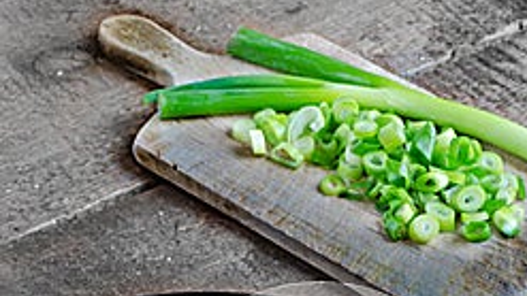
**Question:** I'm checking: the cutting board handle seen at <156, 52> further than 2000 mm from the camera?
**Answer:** no

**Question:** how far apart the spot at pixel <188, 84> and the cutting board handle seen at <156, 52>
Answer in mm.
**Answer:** 35 mm

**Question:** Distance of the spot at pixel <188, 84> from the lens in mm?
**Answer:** 978 mm

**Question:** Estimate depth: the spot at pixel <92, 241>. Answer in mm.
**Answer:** 909 mm

